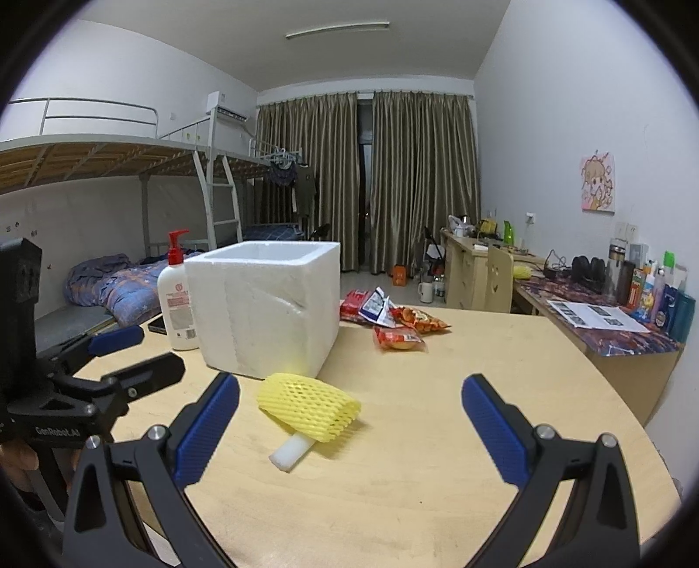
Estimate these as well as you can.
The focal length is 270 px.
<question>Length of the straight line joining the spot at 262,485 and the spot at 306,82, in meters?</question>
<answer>Best guess: 4.611 m.</answer>
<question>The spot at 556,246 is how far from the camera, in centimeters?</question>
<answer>Around 129.5 cm.</answer>
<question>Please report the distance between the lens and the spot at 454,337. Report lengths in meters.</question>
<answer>I'd say 0.453 m.</answer>
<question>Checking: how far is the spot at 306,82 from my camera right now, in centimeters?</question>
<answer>About 312.5 cm from the camera.</answer>
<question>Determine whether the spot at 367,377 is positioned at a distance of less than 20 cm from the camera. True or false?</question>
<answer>false</answer>
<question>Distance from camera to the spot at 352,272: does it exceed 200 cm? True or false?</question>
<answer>true</answer>
